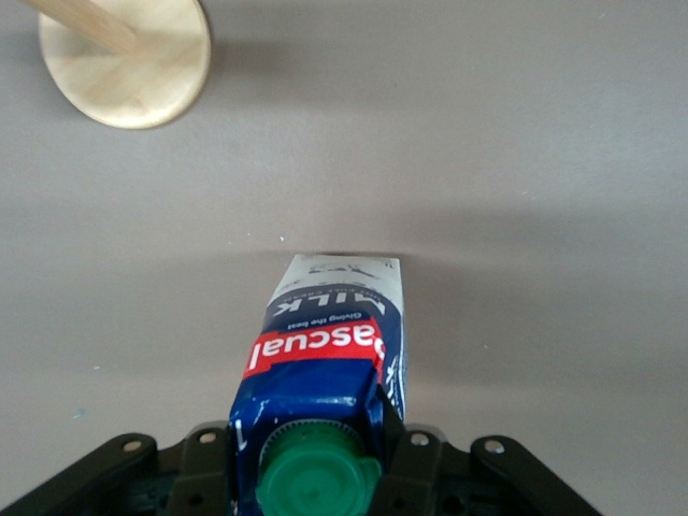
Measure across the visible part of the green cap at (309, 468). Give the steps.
Actual size ~ 3.4 cm
Opposite edges: (260, 468), (380, 468)
Apparent size = 380 - 260 = 120 px
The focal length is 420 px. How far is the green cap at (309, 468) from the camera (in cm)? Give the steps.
Depth = focal length * actual size / apparent size = 420 * 3.4 / 120 = 11.9 cm
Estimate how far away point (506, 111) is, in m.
0.32
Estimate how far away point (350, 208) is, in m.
0.34
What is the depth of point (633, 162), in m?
0.33
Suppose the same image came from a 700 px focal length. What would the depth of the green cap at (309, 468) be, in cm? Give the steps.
Depth = focal length * actual size / apparent size = 700 * 3.4 / 120 = 19.8 cm
